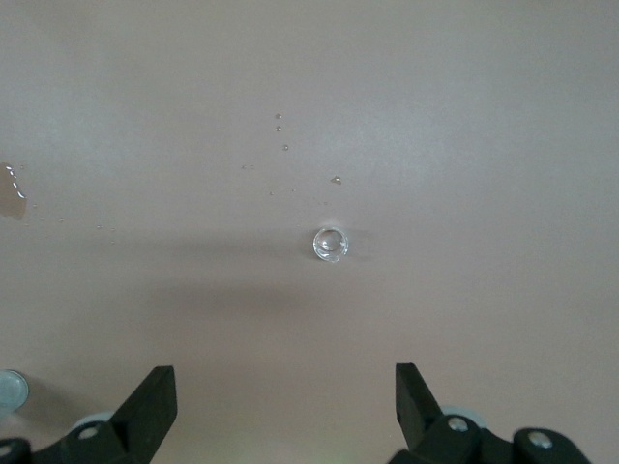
Operator: Along the viewing direction, how far away is the surface at 501,18?
1) 95.3 centimetres 2) 55.4 centimetres 3) 164.2 centimetres
Robot: 2)
Operator: What distance separates the surface at 164,277 from the camera?
1) 62.2 centimetres 2) 36.1 centimetres 3) 184.9 centimetres 4) 107.2 centimetres
Robot: 1)
Operator: How far into the scene is the surface at 530,104, counting from the camera?
1) 17.4 centimetres 2) 31.4 centimetres 3) 103.1 centimetres 4) 56.9 centimetres
Robot: 4)
Operator: Compute the norm of the vector from the surface at 548,139 to the surface at 530,104.
1) 6.1 centimetres 2) 13.3 centimetres
Robot: 1)
Operator: What's the camera's distance to the surface at 442,361?
1) 62.7 centimetres 2) 32.5 centimetres 3) 232.9 centimetres 4) 120.8 centimetres
Robot: 1)
Operator: The surface at 394,172: more than 20 centimetres from the lens or not?
1) Yes 2) No
Robot: 1)
Operator: How far apart, point to point, are the surface at 120,182 and the surface at 442,361?
1) 28.2 centimetres 2) 60.8 centimetres 3) 13.1 centimetres 4) 131.2 centimetres
Robot: 2)
